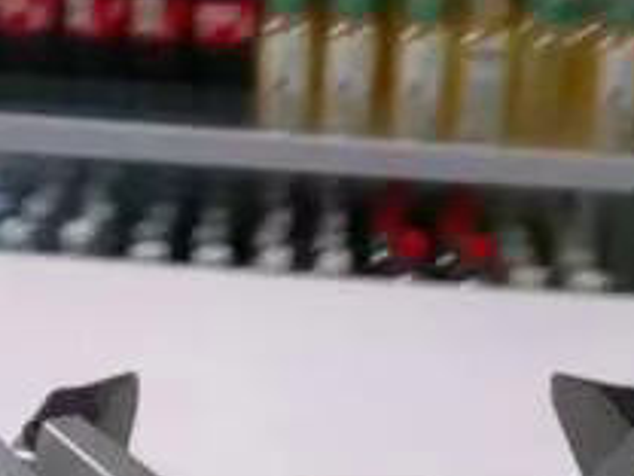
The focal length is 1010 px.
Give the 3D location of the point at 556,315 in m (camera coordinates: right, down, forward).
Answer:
(0.131, 0.042, 0.562)

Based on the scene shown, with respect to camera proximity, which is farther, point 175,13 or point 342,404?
point 175,13

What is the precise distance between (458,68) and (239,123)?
0.249 m

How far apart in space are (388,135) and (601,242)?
13.54 inches

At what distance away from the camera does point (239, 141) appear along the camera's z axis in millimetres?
1091

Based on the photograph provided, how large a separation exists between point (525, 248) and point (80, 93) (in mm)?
579

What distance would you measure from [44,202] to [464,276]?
1.682ft

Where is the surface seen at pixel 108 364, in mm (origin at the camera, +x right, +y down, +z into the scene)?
(-99, 59, 481)

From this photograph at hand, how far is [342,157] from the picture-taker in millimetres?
1096

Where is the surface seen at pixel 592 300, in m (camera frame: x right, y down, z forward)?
(0.157, 0.034, 0.582)

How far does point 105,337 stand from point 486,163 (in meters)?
0.672

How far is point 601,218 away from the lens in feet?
4.294

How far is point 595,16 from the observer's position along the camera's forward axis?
109.8 cm

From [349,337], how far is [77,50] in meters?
0.674

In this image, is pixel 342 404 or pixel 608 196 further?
pixel 608 196

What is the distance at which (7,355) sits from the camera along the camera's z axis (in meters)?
0.479

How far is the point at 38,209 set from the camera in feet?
3.956

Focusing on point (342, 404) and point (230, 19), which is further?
point (230, 19)

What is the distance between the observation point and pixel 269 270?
115.7cm

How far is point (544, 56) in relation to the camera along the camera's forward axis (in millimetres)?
1087

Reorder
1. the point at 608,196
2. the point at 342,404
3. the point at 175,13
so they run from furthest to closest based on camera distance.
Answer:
1. the point at 608,196
2. the point at 175,13
3. the point at 342,404

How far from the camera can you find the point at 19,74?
43.17 inches

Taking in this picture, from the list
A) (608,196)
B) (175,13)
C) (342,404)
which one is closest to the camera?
(342,404)
